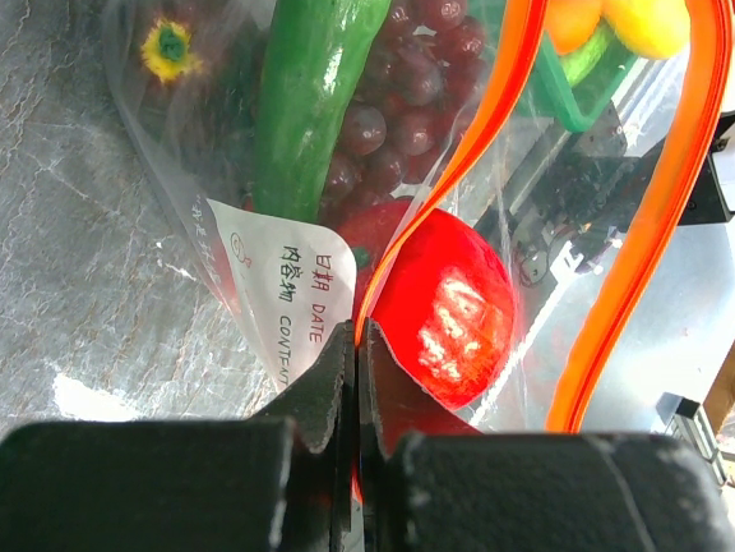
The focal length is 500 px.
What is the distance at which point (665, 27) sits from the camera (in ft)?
1.206

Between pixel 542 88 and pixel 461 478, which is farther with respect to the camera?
pixel 542 88

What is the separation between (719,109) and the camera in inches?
6.11

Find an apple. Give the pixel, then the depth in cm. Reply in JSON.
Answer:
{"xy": [444, 306], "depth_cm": 16.9}

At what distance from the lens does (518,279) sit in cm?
47.2

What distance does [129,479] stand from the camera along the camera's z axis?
32 mm

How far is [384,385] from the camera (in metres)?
0.097

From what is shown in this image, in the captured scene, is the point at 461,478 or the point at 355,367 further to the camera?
the point at 355,367

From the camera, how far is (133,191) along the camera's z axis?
269 millimetres

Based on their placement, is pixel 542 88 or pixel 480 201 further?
pixel 480 201

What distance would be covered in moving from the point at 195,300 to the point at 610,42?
0.371 metres

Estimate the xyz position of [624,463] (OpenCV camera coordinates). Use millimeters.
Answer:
(17, 12, 33)

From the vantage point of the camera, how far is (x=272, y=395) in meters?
0.343

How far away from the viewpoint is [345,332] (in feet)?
0.438

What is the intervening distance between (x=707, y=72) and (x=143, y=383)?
0.300 m

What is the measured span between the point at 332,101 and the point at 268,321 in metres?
0.073

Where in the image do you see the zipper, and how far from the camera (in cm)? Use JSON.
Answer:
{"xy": [523, 12], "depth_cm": 11.7}

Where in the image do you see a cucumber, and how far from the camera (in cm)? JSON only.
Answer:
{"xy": [318, 77], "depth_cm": 15.4}

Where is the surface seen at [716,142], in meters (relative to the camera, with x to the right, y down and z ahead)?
(0.248, -0.095, 0.354)

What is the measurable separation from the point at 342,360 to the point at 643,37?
1.306ft
